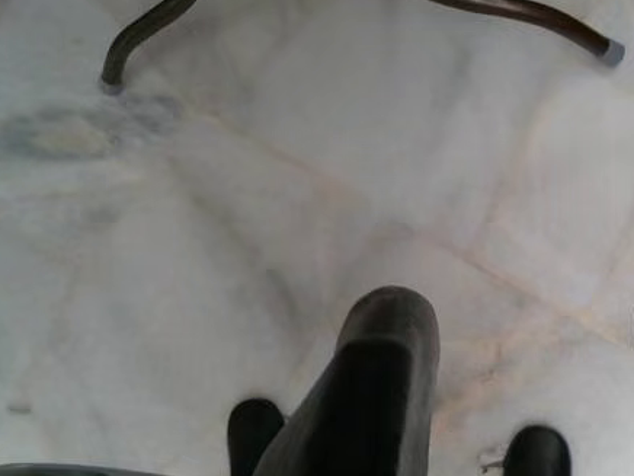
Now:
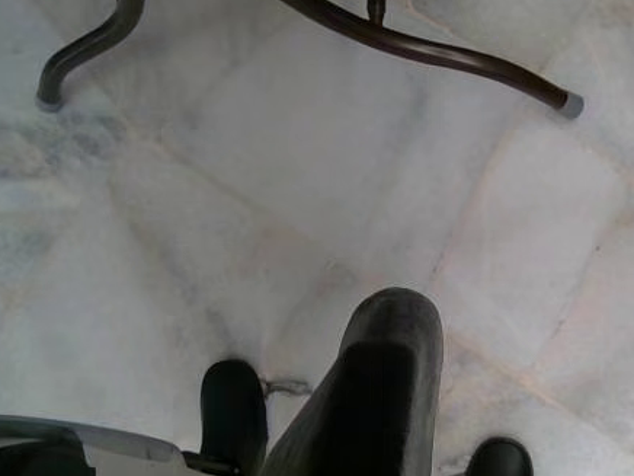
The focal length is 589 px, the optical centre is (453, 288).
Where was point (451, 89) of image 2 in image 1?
[494, 46]
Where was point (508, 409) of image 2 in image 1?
[568, 349]
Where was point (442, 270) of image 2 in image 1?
[496, 217]
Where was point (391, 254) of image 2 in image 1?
[445, 205]
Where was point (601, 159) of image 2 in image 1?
out of view
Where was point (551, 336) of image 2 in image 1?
[607, 275]
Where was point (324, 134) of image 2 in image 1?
[374, 97]
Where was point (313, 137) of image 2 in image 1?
[363, 100]
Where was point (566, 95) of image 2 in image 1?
[608, 42]
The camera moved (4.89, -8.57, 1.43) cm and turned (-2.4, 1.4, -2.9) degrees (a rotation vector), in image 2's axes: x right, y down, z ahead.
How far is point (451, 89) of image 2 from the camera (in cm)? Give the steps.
In image 1: (494, 46)
Lens distortion: small
With the camera's turn undone = (494, 46) rotated by (2.4, -1.4, 2.9) degrees = (493, 19)
Parallax in y = 19 - 89 = -70 px
Pixels from centre = 19 - 288 = -269 px
Depth = (focal length * move down - pixels from centre * move ahead) / parallax = (589 * (-8.57) - (-269) * 1.43) / (-70) = (-5047.73 - (-384.67)) / (-70) = -4663.06 / (-70) = 66.6 cm
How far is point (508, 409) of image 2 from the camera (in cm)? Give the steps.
In image 1: (568, 349)
Lens distortion: small
With the camera's turn undone = (568, 349) rotated by (2.4, -1.4, 2.9) degrees = (550, 329)
Parallax in y = 329 - 409 = -80 px
Pixels from centre = 329 - 288 = 41 px
Depth = (focal length * move down - pixels from centre * move ahead) / parallax = (589 * (-8.57) - 41 * 1.43) / (-80) = (-5047.73 - 58.63) / (-80) = -5106.36 / (-80) = 63.8 cm
